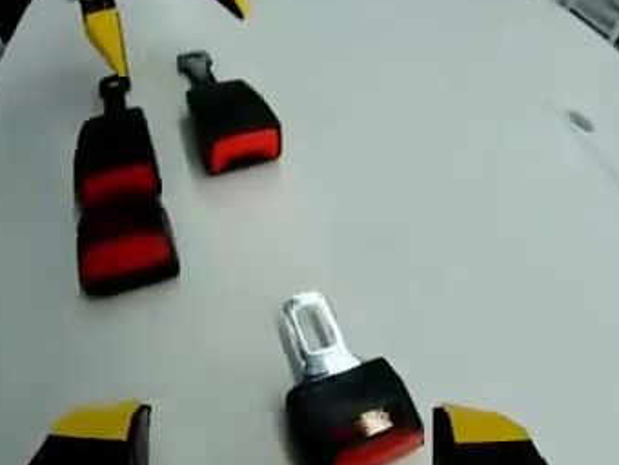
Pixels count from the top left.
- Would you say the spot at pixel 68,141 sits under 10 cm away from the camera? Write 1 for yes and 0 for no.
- 0
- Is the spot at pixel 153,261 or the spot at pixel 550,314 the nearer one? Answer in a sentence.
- For the spot at pixel 153,261 versus the spot at pixel 550,314, closer to the camera is the spot at pixel 153,261.
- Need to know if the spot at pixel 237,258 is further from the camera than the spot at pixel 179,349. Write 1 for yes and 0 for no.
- 1
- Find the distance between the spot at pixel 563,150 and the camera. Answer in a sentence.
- The picture puts the spot at pixel 563,150 at a depth of 32.5 cm.
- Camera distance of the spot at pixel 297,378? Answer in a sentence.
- The estimated depth of the spot at pixel 297,378 from the camera is 17.8 cm.
